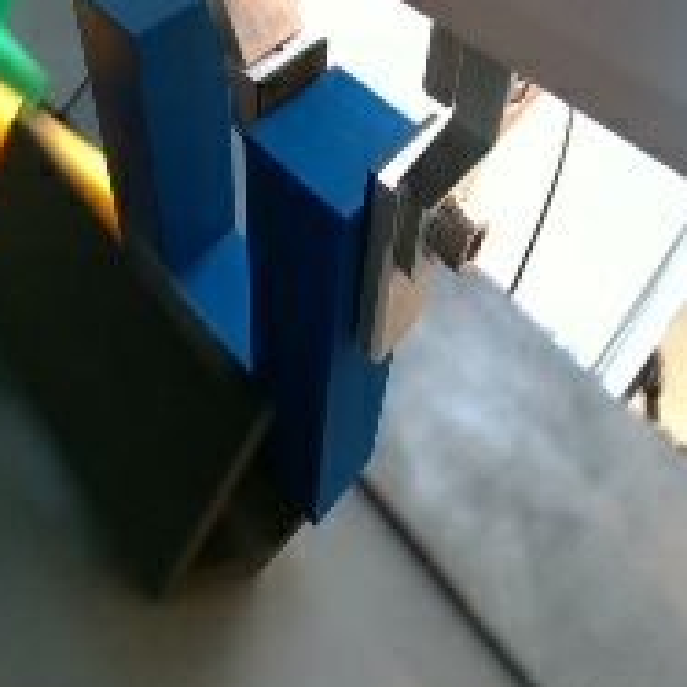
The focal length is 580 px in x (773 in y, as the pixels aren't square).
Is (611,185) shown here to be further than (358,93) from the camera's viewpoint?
Yes

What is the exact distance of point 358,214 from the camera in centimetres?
11.7

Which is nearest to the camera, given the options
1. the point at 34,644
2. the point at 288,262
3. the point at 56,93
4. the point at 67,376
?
the point at 34,644

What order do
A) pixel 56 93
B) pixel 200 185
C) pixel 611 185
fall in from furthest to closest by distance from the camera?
pixel 611 185 → pixel 56 93 → pixel 200 185

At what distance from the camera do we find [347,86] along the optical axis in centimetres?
13.6

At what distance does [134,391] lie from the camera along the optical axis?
150 millimetres

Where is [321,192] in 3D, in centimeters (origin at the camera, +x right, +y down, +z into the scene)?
(-0.5, -2.3, 11.7)

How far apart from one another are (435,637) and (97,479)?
18.5cm

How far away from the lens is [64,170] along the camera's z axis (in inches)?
6.62

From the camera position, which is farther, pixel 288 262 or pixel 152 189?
pixel 152 189

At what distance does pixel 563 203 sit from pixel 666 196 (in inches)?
3.25

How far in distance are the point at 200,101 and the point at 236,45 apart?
0.153 feet

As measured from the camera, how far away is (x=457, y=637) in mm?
298

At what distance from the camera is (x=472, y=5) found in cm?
7.5

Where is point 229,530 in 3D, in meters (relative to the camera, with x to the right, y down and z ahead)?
(-0.036, 0.045, 0.179)

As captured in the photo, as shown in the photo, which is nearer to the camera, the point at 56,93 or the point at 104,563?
the point at 104,563

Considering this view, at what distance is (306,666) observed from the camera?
0.17 metres

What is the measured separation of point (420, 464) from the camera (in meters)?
0.38

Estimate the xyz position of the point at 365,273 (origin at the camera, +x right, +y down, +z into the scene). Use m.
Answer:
(0.005, -0.011, 0.126)

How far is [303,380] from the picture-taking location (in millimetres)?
147

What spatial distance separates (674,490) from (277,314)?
14.52 inches

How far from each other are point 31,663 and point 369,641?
14.2 centimetres

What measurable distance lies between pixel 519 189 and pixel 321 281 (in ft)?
1.65
